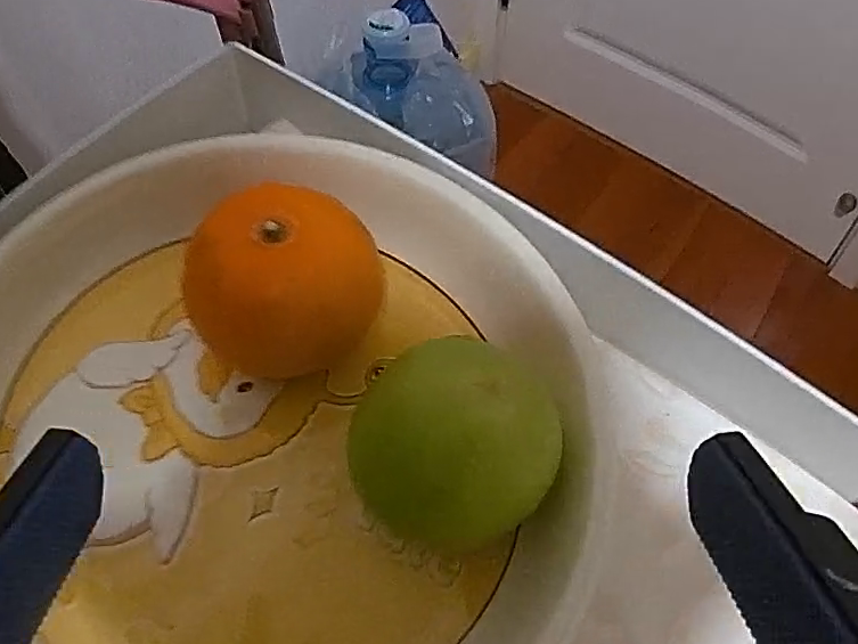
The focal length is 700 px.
To wedge a folded napkin into the gap between the green fruit at <454, 440> and the orange at <283, 283>, which side of the green fruit at <454, 440> should it go against, from the camera's view: left or right? Return JSON. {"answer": "left"}
From the camera's view, the green fruit at <454, 440> is on which side of the orange at <283, 283>: right or left? Return JSON. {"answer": "right"}
If someone looks at a mirrored copy of this photo, which side, left or right, should they search for the plate at <569, 614>? Return JSON. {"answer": "left"}
